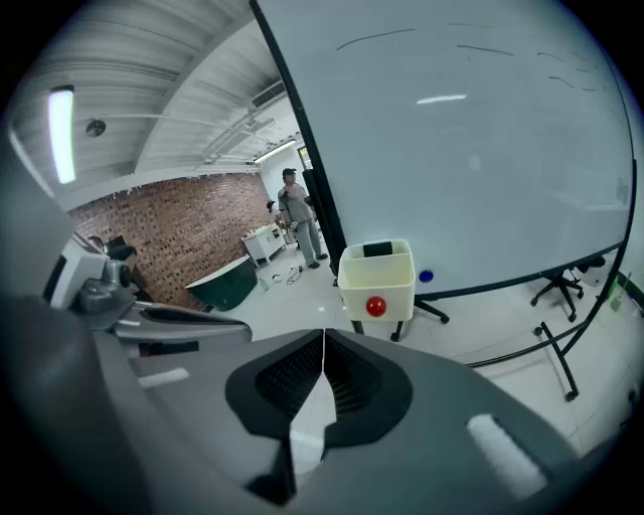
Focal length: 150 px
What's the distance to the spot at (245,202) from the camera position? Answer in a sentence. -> That's 140.4 in.
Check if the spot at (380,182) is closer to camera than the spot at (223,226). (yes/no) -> yes
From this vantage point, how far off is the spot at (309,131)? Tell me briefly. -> About 9.0 in from the camera.
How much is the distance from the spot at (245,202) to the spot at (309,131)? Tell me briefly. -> About 159.6 in.
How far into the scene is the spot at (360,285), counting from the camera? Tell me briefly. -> Roughly 10.7 in.
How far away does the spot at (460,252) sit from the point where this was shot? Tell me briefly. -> 9.2 in.
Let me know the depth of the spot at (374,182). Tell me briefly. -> Maybe 9.5 in.
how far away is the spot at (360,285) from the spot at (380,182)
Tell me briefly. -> Close to 7.3 in.
